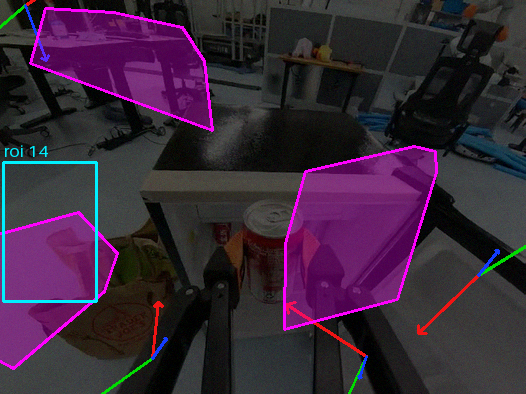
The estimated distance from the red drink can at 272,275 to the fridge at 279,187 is 15.0 cm.
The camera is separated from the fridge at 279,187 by 29.6 cm.
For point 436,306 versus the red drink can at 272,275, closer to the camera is the red drink can at 272,275.
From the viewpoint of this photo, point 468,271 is 28.2 cm away.
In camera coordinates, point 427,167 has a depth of 216.6 cm.
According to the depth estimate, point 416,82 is 213.3 cm from the camera.
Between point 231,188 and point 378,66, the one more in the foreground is point 231,188.
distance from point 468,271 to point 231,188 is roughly 36.8 cm
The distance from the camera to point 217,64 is 493.9 cm.
